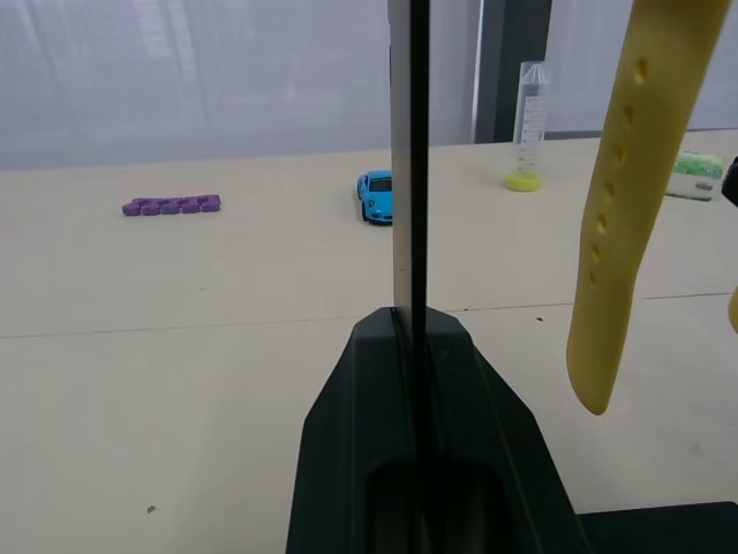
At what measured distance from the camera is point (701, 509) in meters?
0.155

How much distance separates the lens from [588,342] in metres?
0.094

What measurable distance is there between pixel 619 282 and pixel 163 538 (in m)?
0.169

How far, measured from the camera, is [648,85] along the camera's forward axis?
69mm

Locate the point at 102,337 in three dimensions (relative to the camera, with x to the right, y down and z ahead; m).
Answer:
(-0.158, 0.038, 0.270)

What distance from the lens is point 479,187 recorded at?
473 mm

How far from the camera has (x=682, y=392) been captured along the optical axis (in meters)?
0.205

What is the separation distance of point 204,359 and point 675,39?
24.0 cm

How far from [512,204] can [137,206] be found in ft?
1.222

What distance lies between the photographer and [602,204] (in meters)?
0.085

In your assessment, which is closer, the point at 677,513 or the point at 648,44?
the point at 648,44

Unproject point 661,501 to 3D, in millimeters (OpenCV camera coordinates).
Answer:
(109, 82, 160)

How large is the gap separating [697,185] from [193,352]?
0.454 m

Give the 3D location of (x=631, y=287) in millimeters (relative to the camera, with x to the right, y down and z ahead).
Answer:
(53, 3, 88)

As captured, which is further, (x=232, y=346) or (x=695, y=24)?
(x=232, y=346)

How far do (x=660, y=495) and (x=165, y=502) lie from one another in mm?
186

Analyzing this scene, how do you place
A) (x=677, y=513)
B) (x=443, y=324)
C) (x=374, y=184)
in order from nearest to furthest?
(x=443, y=324)
(x=677, y=513)
(x=374, y=184)

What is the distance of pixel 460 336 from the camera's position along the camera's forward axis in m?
0.081

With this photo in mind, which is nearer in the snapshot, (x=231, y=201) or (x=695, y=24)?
(x=695, y=24)

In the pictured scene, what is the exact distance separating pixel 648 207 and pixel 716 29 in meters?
0.028

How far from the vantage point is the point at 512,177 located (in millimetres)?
467

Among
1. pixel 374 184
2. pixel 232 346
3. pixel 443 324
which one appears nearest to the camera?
pixel 443 324

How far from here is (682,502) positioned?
0.523ft
